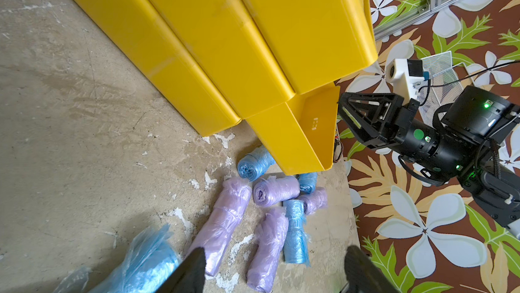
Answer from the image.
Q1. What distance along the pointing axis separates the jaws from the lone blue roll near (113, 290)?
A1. 28 millimetres.

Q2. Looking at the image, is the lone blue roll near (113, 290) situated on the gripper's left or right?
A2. Left.

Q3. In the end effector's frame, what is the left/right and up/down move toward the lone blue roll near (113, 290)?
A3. Left 122 millimetres / down 72 millimetres.

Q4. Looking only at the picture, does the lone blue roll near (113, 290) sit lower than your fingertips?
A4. Yes.

